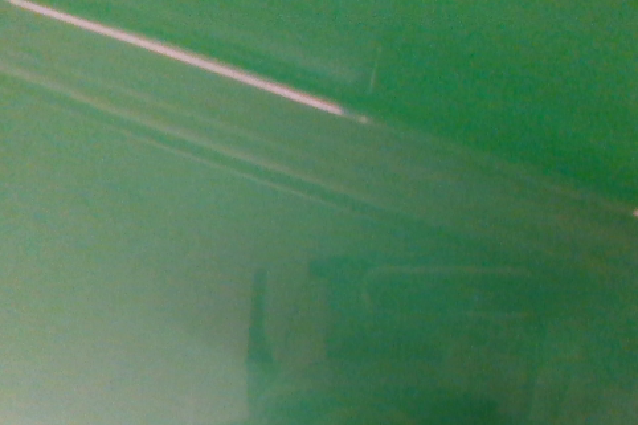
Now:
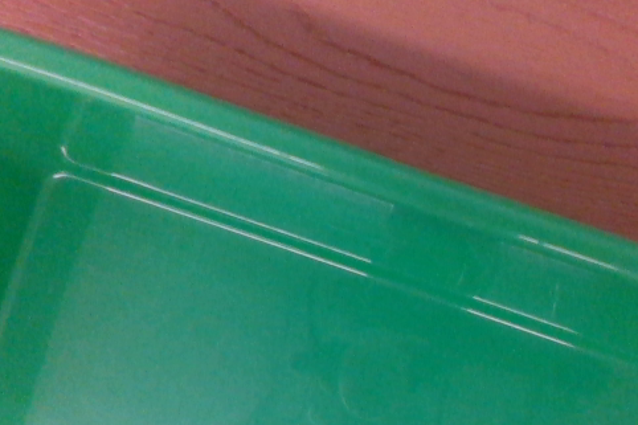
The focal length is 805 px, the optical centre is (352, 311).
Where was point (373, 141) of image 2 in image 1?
out of view
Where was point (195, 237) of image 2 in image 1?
[81, 63]
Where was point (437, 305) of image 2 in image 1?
[554, 197]
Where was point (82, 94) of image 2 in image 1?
out of view
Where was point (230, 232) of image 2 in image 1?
[151, 53]
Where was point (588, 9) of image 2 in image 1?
out of view
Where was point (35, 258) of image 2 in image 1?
out of view
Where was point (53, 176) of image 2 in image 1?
out of view
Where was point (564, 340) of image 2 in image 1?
out of view
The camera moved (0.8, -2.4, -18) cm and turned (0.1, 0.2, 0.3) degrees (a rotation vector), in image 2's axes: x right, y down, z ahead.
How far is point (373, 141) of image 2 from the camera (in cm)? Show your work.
In image 1: out of view, so can't triangulate
Depth ≈ 37.1 cm
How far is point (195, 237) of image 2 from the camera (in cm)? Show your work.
In image 1: (81, 63)
Lens distortion: small
Corrected for the turn = (81, 63) rotated by (-0.1, -0.2, -0.3) degrees = (77, 66)
Disparity in y = 66 − 237 = -171 px
Pixels from centre = 66 − 311 = -245 px
Depth = (focal length × move down − pixels from centre × move ahead) / disparity = (805 × (-2.4) − (-245) × (-18)) / (-171) = (-1932 − 4410) / (-171) = -6342 / (-171) = 37.1 cm
